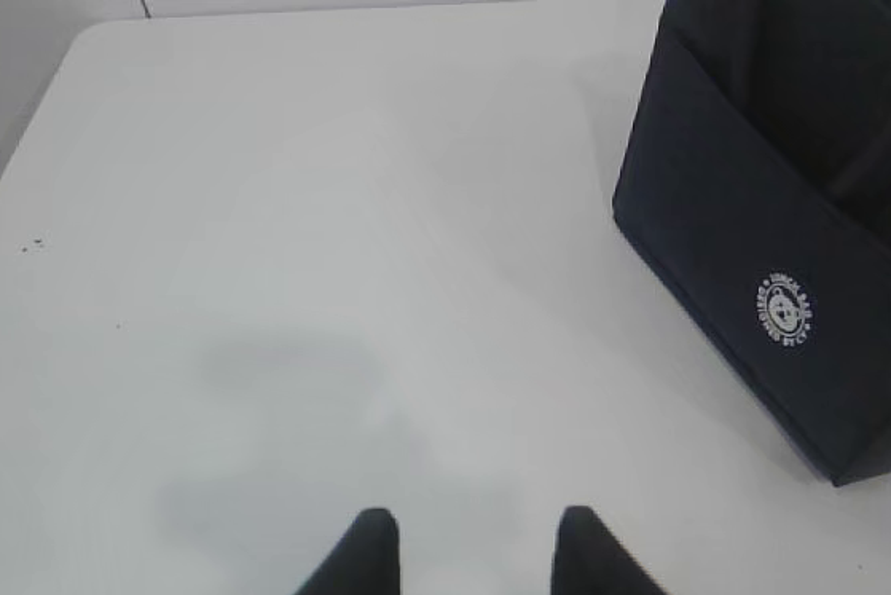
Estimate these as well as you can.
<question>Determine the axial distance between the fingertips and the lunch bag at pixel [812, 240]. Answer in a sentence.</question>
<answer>The axial distance from the jaws to the lunch bag at pixel [812, 240] is 20.1 centimeters.</answer>
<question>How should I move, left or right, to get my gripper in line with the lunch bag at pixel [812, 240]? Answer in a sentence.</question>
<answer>Relative to the end effector, the lunch bag at pixel [812, 240] falls on the right.</answer>
